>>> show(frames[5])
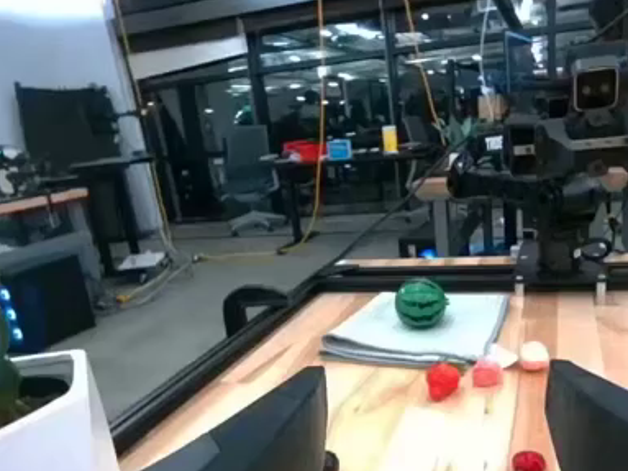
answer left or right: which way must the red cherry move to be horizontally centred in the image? left
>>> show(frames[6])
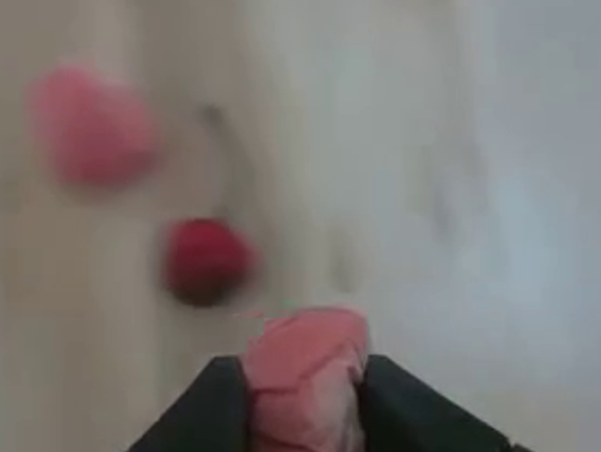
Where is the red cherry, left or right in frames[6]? left
